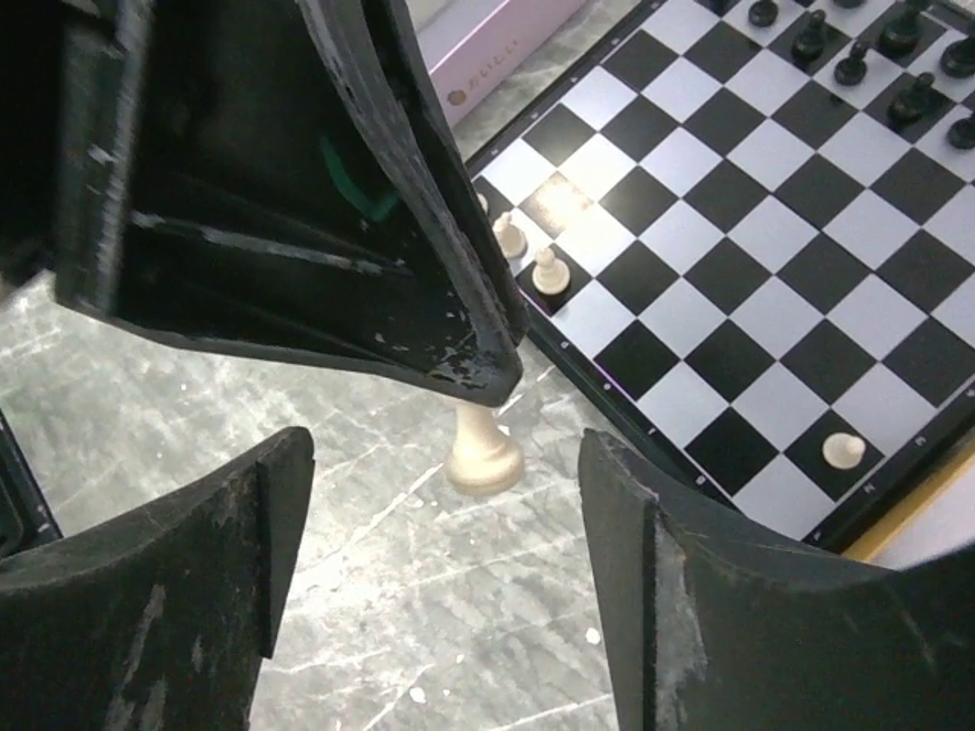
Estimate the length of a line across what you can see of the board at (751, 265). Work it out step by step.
Actual size: about 24.7 cm
Opposite edges: (601, 409), (948, 77)
Apparent size = sqrt((948 - 601)^2 + (409 - 77)^2) = 480 px
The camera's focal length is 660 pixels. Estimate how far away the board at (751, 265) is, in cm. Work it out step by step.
Depth = focal length * actual size / apparent size = 660 * 24.7 / 480 = 34.0 cm
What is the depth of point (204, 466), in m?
0.401
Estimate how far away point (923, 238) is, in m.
0.319
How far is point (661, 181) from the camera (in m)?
0.359
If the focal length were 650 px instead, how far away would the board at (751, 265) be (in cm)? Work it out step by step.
Depth = focal length * actual size / apparent size = 650 * 24.7 / 480 = 33.4 cm
